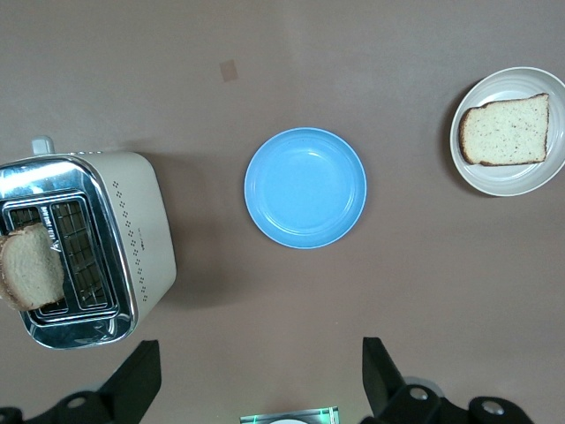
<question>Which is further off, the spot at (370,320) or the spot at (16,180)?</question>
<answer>The spot at (370,320)</answer>
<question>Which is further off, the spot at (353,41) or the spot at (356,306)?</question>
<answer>The spot at (356,306)</answer>
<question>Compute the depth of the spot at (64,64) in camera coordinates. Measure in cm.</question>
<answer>54.5 cm</answer>
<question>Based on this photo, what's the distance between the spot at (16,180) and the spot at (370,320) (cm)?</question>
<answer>57.7 cm</answer>
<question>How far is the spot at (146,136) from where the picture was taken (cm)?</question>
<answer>56.7 cm</answer>
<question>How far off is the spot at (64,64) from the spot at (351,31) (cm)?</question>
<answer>46.1 cm</answer>
